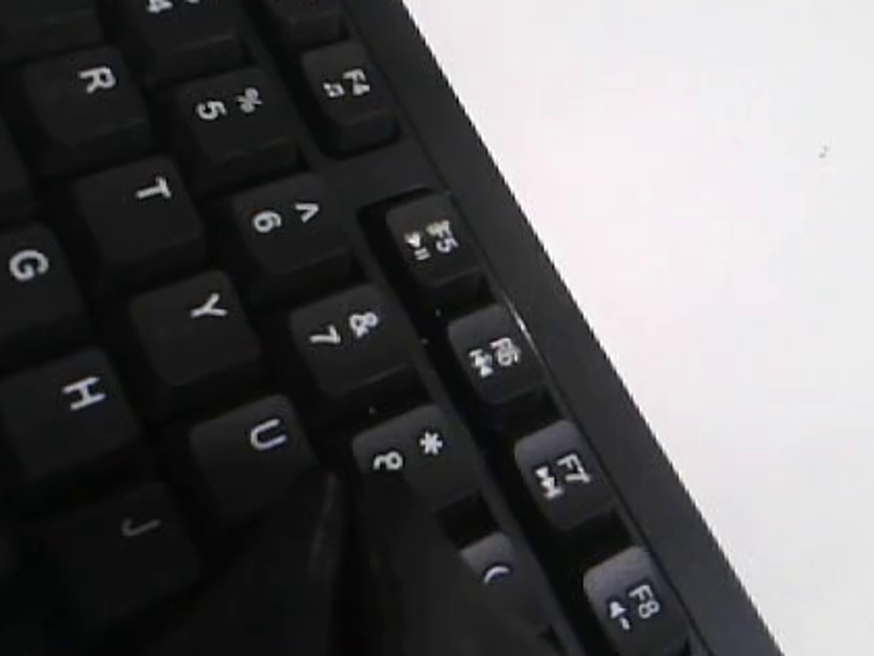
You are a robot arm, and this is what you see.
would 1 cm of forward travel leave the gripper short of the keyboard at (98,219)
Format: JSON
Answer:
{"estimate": true}
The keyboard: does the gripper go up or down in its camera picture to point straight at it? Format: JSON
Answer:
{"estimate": "up"}
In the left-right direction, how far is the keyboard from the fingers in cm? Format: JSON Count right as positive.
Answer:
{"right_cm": -3.3}
